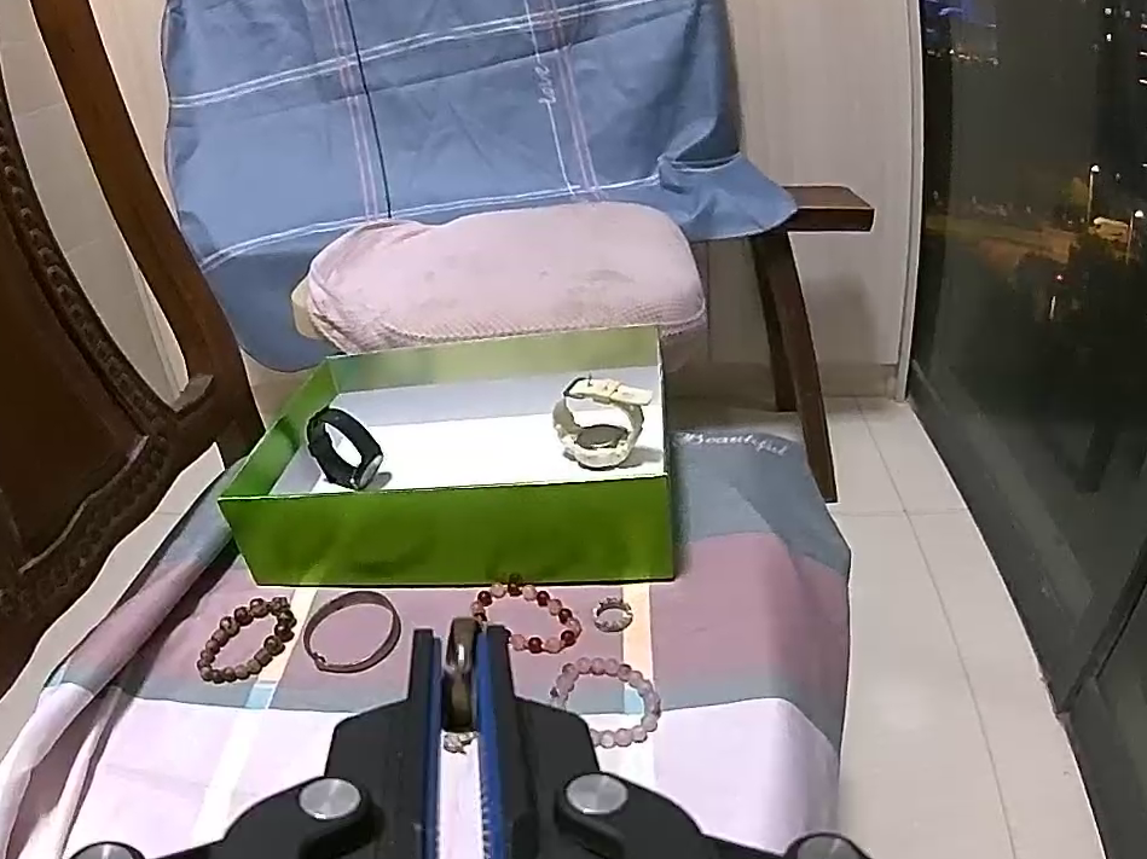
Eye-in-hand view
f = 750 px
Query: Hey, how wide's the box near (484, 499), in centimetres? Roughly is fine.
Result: around 30 cm
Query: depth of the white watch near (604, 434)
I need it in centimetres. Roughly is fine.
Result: around 53 cm
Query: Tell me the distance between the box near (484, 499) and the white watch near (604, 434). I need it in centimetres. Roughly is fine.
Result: around 16 cm
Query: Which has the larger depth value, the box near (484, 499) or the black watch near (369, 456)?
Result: the black watch
